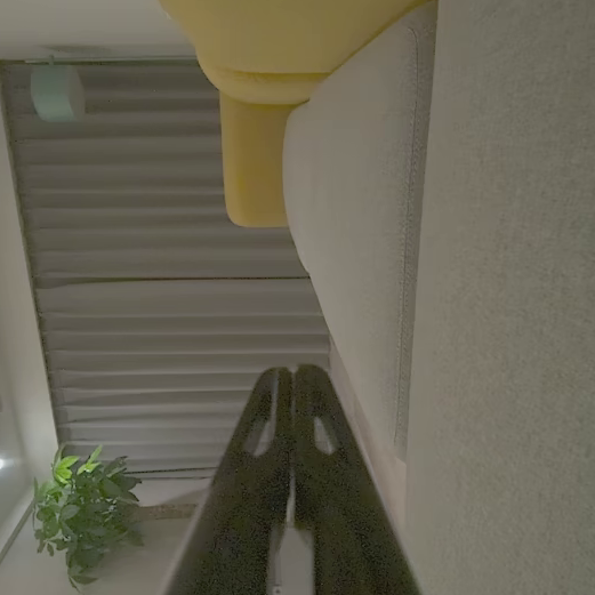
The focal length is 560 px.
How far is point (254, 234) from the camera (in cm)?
391.7
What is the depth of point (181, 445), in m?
4.399
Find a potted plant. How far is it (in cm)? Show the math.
Pixel: (86, 500)
Edge pixels: (54, 468), (115, 548)
Span in the image = √((115 − 54)² + (548 − 468)²) = 101 px
Real span ≈ 65.9 cm
Distance from the camera = focal length × real span ÷ span in the image = 560 × 65.9 ÷ 101 = 365.4 cm
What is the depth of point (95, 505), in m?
3.591
